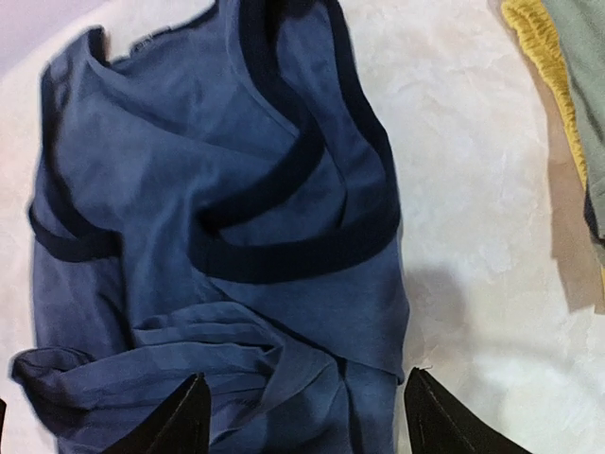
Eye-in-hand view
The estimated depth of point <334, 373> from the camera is 14.3 cm.
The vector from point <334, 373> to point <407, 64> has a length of 17.7 cm.
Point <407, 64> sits 17.1 cm from the camera.
